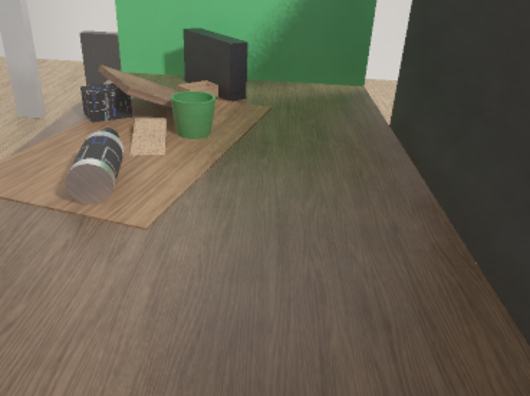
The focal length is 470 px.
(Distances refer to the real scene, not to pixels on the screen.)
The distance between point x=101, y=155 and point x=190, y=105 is 21.0 cm.
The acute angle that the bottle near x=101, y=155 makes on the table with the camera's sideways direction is 81°.
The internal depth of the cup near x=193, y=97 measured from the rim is 5.7 cm.
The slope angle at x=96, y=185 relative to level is 90°.
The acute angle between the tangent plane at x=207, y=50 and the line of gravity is 0°.
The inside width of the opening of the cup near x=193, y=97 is 6.4 cm.
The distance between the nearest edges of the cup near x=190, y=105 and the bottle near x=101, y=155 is 10.8 cm.
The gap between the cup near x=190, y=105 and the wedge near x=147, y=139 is 1.5 cm.
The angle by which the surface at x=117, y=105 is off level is 90°.
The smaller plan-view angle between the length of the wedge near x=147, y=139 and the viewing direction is 10°.
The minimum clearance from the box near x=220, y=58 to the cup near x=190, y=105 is 17.3 cm.
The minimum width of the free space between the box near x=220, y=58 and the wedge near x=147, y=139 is 21.5 cm.
